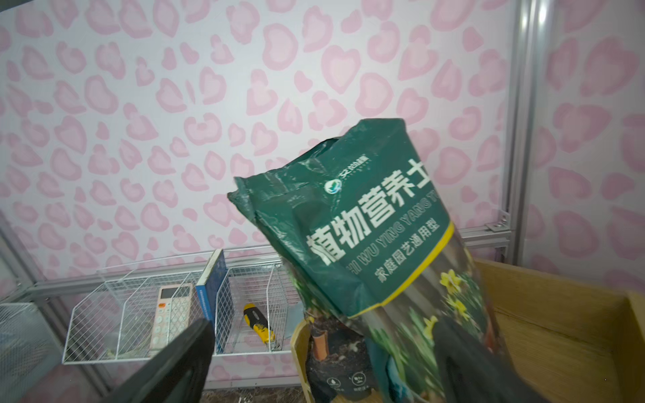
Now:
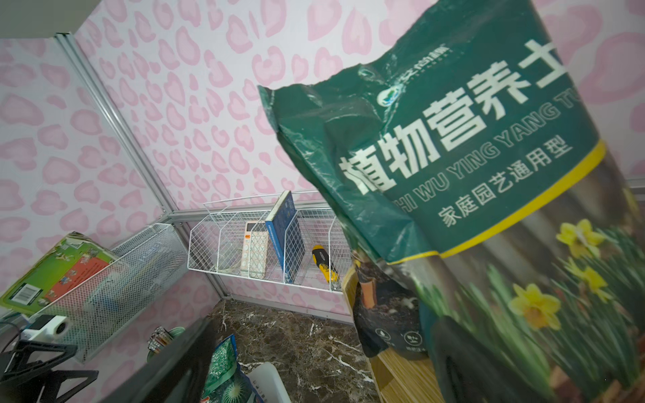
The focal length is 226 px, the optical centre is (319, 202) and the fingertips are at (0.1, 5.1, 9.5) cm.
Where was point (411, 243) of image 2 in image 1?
[363, 299]
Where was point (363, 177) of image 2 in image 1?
[324, 251]
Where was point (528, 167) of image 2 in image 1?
[420, 237]
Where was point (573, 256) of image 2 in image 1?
[449, 293]
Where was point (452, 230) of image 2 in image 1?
[384, 285]
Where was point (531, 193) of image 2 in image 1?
[424, 255]
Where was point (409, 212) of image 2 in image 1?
[357, 274]
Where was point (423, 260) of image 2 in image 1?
[372, 311]
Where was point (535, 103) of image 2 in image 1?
[418, 197]
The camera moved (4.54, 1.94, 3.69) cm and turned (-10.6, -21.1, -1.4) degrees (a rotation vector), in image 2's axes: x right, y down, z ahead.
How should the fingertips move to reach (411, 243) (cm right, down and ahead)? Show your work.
Same point in image 1: (363, 299)
Lens distortion: small
Without the rotation = (363, 299) rotated by (10.6, 21.1, 1.4) degrees = (452, 265)
Shift in x = 452 - 411 = 41 px
Pixels from centre = 452 - 319 = 133 px
Depth = (focal length * move right - pixels from centre * move ahead) / shift = (226 * 4.54 - 133 * 3.69) / 41 = (1026.04 - 490.77) / 41 = 535.27 / 41 = 13.1 cm
Right of the camera ~ 5.3 cm
Down from the camera ~ 2.2 cm
Offset = (right, down, depth) - fingertips = (5.3, 2.2, 13.1) - (0.1, 5.1, 9.5) = (5.2, -2.9, 3.6) cm
Would the fingertips close on that exact spot? no
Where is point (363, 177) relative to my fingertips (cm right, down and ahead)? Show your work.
Same point in image 1: (324, 251)
Lens distortion: small
Without the rotation = (324, 251) rotated by (10.6, 21.1, 1.4) degrees = (410, 211)
Shift in x = 410 - 363 = 47 px
Pixels from centre = 410 - 319 = 91 px
Depth = (focal length * move right - pixels from centre * move ahead) / shift = (226 * 4.54 - 91 * 3.69) / 47 = (1026.04 - 335.79) / 47 = 690.25 / 47 = 14.7 cm
Right of the camera = (x - centre x) * depth / focal length = (363 - 319) * 14.7 / 226 = 2.9 cm
Down from the camera = (y - centre y) * depth / focal length = (177 - 202) * 14.7 / 226 = -1.6 cm
Offset = (right, down, depth) - fingertips = (2.9, -1.6, 14.7) - (0.1, 5.1, 9.5) = (2.8, -6.7, 5.2) cm
Would the fingertips close on that exact spot? no
